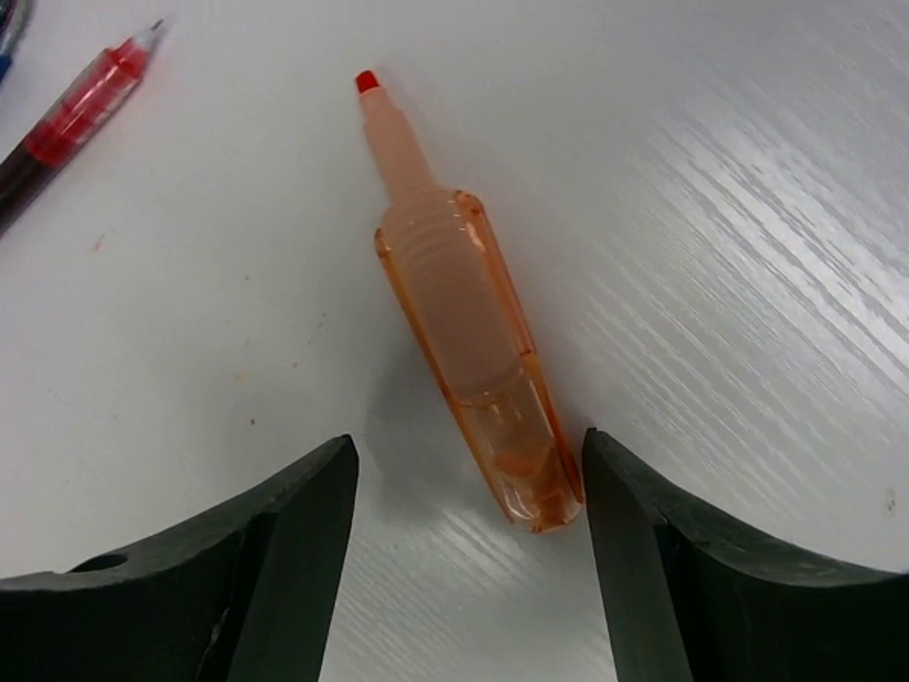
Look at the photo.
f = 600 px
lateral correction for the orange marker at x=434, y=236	left by 0.007 metres
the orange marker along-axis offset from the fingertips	0.029 metres
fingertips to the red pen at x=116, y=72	0.127 metres
